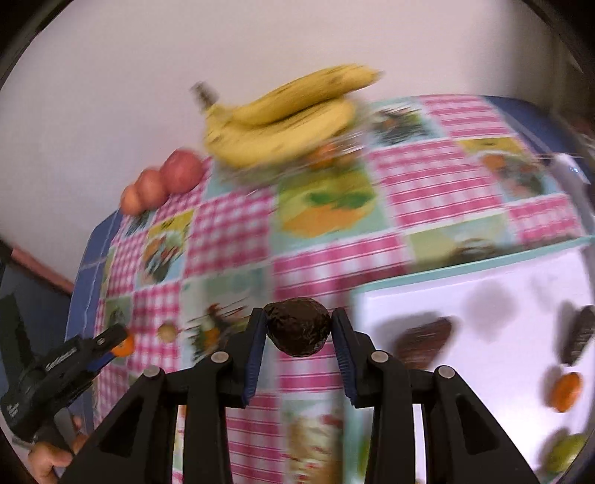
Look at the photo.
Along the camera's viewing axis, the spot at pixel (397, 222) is 0.19m out.
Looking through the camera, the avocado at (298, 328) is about 0.12m away.
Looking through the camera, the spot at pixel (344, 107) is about 0.21m away.
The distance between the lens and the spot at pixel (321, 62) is 0.25m.
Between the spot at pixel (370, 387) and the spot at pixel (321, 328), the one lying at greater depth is the spot at pixel (321, 328).
